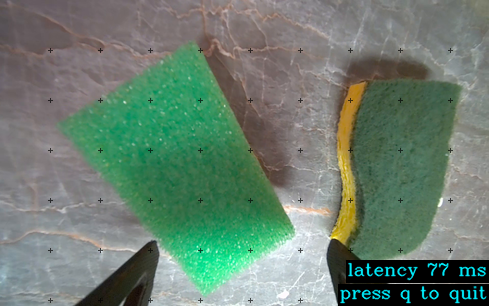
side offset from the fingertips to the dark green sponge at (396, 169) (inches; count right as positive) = 3.7
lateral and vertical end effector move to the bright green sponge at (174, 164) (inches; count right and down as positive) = (-1.3, -1.8)
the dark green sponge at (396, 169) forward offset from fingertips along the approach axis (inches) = 1.1
